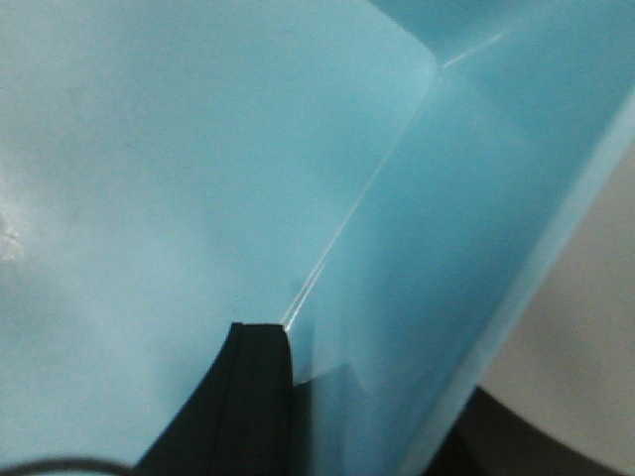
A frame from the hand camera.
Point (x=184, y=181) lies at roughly 6 inches from the camera.
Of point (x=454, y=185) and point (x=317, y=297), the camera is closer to point (x=454, y=185).
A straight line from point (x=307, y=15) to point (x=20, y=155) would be 4 inches long.
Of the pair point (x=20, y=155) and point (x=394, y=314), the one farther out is point (x=20, y=155).
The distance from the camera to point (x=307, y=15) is 6 inches.
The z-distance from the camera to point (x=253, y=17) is 6 inches.
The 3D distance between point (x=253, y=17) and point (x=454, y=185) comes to 3 inches.
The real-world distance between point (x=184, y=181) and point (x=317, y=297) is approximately 2 inches.
